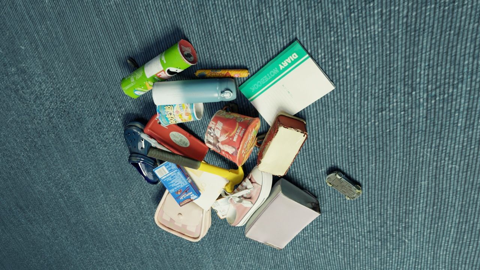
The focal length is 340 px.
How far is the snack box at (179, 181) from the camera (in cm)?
112.3
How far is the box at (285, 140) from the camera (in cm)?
92.2
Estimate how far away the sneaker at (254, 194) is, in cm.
102.2
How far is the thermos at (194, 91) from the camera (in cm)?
91.4
